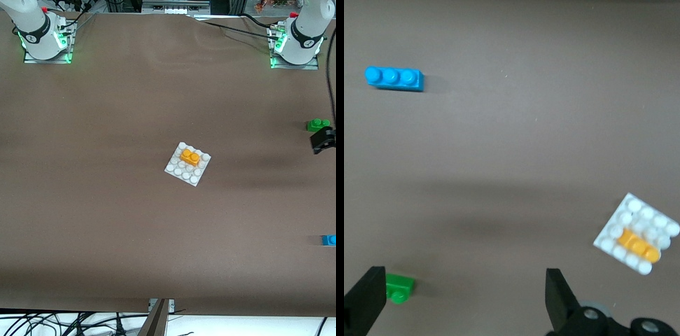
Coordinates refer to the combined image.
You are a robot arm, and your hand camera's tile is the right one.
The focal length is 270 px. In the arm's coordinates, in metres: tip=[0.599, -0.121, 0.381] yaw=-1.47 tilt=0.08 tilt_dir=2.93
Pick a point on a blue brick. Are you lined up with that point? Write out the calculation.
Blue brick: pixel (396, 77)
Where the gripper would land: (483, 171)
Gap right in the picture ≈ -0.150 m
Gap up in the picture ≈ 0.177 m
Picture right, in the arm's axes = (cos(yaw), sin(yaw)) = (cos(-1.47), sin(-1.47)) = (0.101, -0.995)
Picture up, in the arm's axes = (-sin(yaw), cos(yaw)) = (0.995, 0.101)
Move = gap right · picture right + gap up · picture up = -0.150 · (0.101, -0.995) + 0.177 · (0.995, 0.101) = (0.161, 0.167) m
New position = tip + move = (0.599, -0.121) + (0.161, 0.167) = (0.760, 0.046) m
Length of the move = √(0.161² + 0.167²) = 0.232 m
Lined up (within 0.02 m)? 0.232 ≥ 0.02, so no
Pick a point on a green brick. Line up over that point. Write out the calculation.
Green brick: pixel (400, 287)
Where the gripper would land: (483, 171)
Gap right in the picture ≈ -0.172 m
Gap up in the picture ≈ -0.229 m
Picture right, in the arm's axes = (cos(yaw), sin(yaw)) = (cos(-1.47), sin(-1.47)) = (0.101, -0.995)
Picture up, in the arm's axes = (-sin(yaw), cos(yaw)) = (0.995, 0.101)
Move = gap right · picture right + gap up · picture up = -0.172 · (0.101, -0.995) + (-0.229) · (0.995, 0.101) = (-0.245, 0.148) m
New position = tip + move = (0.599, -0.121) + (-0.245, 0.148) = (0.354, 0.027) m
Length of the move = √((-0.245)² + 0.148²) = 0.286 m
Already lined up (within 0.02 m)? 0.286 ≥ 0.02, so no
